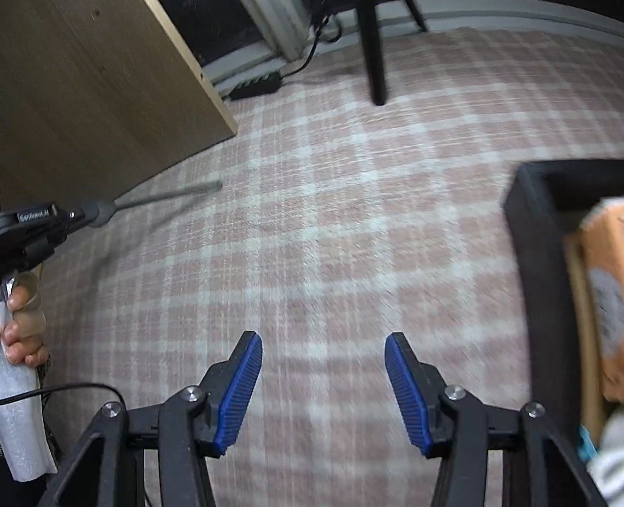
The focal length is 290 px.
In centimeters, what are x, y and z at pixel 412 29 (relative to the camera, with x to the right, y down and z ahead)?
(11.6, -27.0, 25.2)

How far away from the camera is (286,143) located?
0.797 feet

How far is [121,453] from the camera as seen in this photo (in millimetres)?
47

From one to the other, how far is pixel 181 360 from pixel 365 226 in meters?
0.177

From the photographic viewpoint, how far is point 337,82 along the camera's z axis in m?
0.252

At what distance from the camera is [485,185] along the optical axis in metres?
0.167

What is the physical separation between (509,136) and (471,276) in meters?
0.120

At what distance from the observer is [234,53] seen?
0.319 m

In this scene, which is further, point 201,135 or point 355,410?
point 201,135

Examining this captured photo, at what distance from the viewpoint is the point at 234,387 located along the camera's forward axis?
8.1cm

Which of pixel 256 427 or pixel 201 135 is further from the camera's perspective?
pixel 201 135

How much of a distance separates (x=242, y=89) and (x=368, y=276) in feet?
0.889

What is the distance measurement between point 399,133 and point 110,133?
32.4cm

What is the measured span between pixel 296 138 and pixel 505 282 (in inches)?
7.84

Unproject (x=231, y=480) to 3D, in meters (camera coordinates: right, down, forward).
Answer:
(-0.062, 0.168, 0.158)

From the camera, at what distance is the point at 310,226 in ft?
0.668

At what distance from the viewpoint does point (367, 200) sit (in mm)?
195

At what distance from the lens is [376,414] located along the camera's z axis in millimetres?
147

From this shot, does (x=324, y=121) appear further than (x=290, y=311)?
Yes

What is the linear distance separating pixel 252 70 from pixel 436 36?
9.27 inches

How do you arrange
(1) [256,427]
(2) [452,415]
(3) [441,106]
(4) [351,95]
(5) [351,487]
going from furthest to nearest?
(4) [351,95] → (3) [441,106] → (1) [256,427] → (5) [351,487] → (2) [452,415]

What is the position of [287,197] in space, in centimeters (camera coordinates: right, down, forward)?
(-1.9, -4.4, 22.0)

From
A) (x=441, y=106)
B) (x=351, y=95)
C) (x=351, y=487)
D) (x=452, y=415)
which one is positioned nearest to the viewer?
(x=452, y=415)
